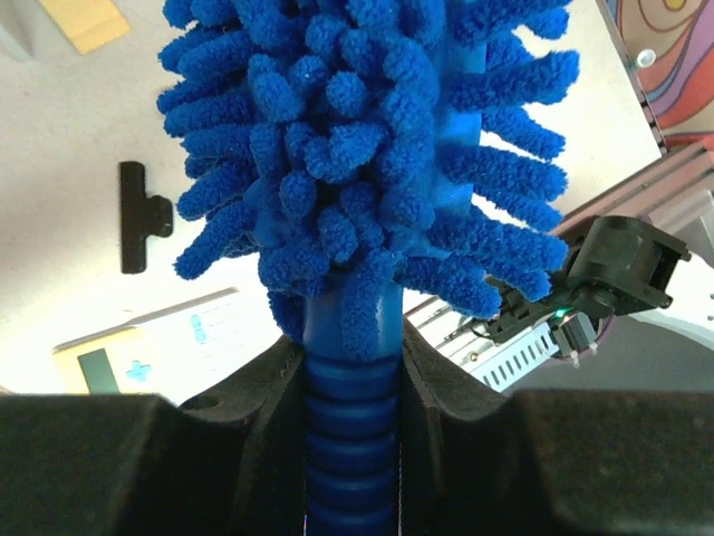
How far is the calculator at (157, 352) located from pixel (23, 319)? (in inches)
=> approx 4.5 in
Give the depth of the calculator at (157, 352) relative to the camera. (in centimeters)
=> It's roughly 38.8 cm from the lens.
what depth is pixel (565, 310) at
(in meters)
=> Roughly 0.516 m from the viewpoint.
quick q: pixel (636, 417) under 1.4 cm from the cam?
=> nope
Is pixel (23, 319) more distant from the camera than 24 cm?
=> yep
